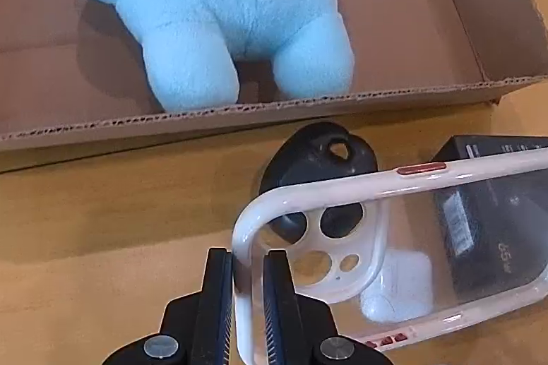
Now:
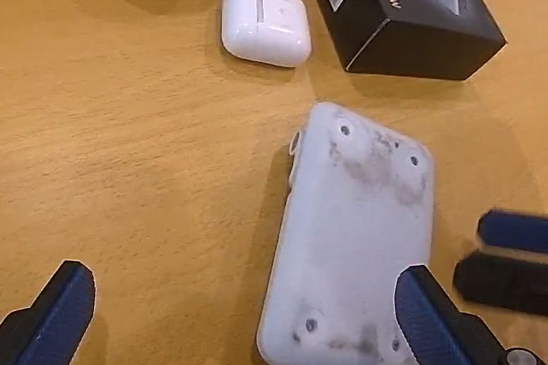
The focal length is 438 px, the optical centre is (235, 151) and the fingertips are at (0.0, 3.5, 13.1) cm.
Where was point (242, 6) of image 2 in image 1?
[381, 284]
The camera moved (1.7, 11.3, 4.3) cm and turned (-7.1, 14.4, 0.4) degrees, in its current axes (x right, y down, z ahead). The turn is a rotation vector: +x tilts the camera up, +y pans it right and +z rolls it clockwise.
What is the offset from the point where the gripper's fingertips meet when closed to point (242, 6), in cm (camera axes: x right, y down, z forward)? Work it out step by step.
In image 1: (381, 284)
Lens distortion: too large to triangulate
Estimated depth ≈ 20.4 cm
Right of the camera ≈ 0.3 cm
Down from the camera ≈ -7.0 cm
Offset = (right, down, depth) - fingertips = (0.3, -7.0, 20.4) - (0.0, 3.5, 13.1) = (0.3, -10.5, 7.3) cm
Would the fingertips close on that exact spot? no
